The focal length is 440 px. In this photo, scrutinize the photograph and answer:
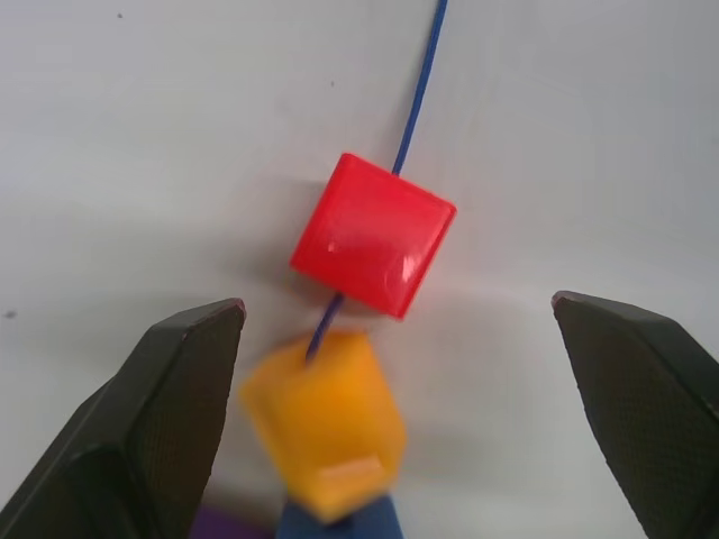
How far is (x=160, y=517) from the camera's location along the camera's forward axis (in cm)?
6.2

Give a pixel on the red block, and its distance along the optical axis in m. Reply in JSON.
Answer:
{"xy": [373, 234], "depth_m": 0.095}

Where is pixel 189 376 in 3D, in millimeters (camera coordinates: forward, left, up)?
(71, 27, -17)

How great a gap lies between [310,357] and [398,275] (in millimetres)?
32

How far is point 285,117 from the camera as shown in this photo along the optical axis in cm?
12.1

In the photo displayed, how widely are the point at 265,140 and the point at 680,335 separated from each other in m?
0.104

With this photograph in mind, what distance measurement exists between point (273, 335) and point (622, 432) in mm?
84

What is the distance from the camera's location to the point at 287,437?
0.102 meters

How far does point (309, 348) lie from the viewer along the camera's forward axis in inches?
4.40

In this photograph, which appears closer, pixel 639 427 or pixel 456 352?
pixel 639 427

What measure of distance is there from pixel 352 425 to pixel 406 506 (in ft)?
0.119

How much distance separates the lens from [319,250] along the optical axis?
0.095 meters

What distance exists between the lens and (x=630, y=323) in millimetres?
74

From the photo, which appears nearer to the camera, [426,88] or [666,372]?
[666,372]

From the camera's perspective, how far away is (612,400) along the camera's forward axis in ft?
0.259

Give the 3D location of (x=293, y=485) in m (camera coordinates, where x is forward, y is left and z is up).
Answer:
(0.104, 0.016, -0.051)

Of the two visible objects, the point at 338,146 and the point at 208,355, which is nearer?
the point at 208,355

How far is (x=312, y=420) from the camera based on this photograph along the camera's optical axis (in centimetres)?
10.1
